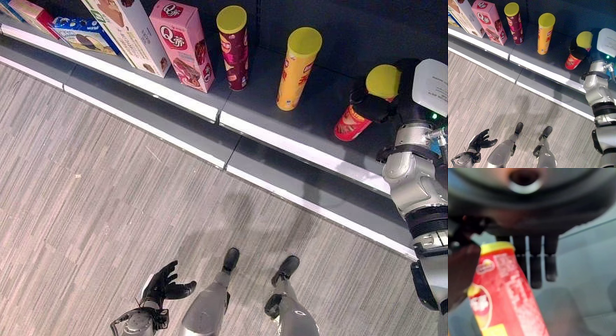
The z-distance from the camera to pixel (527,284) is 86 mm.
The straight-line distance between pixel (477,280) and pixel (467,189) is 53 mm.
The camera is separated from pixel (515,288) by 75 mm.
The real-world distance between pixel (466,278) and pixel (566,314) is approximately 270 mm.
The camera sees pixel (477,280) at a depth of 71 mm.
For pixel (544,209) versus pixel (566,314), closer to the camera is pixel (544,209).
